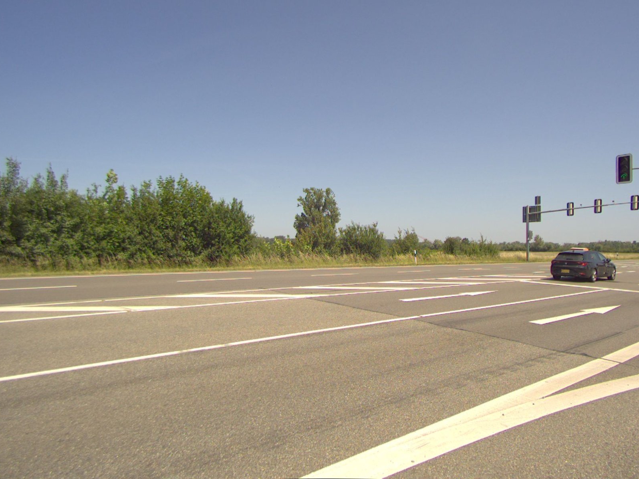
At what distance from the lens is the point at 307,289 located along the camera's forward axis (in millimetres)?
11898

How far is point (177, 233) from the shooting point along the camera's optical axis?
21.5 metres

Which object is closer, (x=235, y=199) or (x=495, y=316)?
(x=495, y=316)

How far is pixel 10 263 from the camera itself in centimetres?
1649

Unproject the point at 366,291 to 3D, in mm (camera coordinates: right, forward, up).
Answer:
(1399, 11531, -1490)

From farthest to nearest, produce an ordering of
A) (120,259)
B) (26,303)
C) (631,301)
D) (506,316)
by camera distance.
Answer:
(120,259)
(631,301)
(26,303)
(506,316)

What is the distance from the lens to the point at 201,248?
22086 millimetres

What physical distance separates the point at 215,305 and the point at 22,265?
12.9 m

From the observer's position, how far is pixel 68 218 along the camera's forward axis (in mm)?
18721

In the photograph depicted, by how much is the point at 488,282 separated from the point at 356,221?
16.9 m

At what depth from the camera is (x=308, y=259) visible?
26.4 metres

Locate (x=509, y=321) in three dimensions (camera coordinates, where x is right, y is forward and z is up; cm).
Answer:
(367, 747, -153)

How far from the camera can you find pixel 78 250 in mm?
18471

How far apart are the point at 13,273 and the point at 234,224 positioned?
1053 centimetres

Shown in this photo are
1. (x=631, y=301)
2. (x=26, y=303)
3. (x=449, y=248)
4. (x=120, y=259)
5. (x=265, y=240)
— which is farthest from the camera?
(x=449, y=248)

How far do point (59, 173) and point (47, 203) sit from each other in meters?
1.57

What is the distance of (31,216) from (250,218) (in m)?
10.7

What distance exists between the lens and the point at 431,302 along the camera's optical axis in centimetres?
973

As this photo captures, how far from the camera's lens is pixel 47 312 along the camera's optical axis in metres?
7.81

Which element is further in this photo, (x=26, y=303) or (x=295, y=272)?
(x=295, y=272)

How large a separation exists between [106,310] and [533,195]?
4590 cm

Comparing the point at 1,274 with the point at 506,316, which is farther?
the point at 1,274

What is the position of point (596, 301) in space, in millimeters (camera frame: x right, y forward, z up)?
(7624, 10601, -1655)
